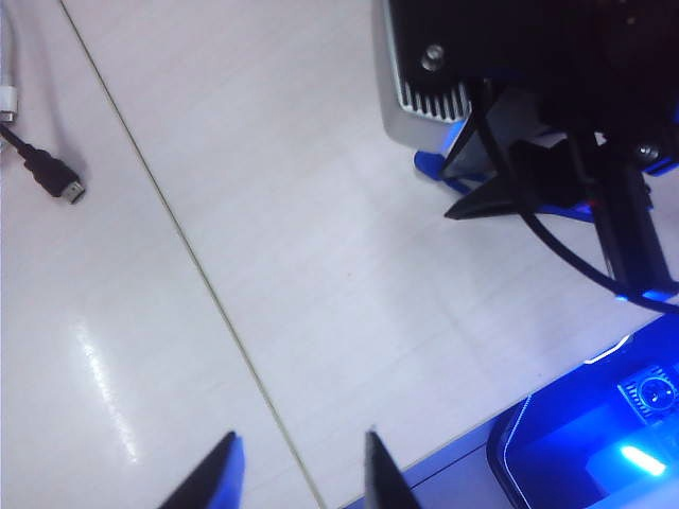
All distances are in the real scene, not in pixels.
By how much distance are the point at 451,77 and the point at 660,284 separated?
9.1 cm

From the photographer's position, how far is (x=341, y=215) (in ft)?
0.93

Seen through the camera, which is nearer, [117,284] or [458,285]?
[458,285]

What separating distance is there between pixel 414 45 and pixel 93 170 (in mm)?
264

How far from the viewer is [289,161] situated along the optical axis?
29.6 cm

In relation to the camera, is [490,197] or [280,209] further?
[280,209]

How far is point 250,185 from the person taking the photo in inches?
11.73

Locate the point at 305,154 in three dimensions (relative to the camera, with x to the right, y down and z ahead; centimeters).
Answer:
(-2.7, -6.2, 29.5)

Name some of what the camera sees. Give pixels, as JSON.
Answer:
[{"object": "loose cable plug", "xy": [58, 183]}]

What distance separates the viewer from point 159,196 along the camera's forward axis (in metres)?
0.31

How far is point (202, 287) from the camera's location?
11.50 inches

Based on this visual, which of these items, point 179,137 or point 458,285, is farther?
point 179,137

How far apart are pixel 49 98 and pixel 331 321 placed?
25.7 cm

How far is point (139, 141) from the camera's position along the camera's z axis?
31.8 cm

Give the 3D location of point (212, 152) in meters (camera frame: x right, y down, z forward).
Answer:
(-0.086, -0.066, 0.307)

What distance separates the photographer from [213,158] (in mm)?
306

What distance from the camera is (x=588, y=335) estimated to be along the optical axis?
0.25 metres

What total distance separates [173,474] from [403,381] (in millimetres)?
142
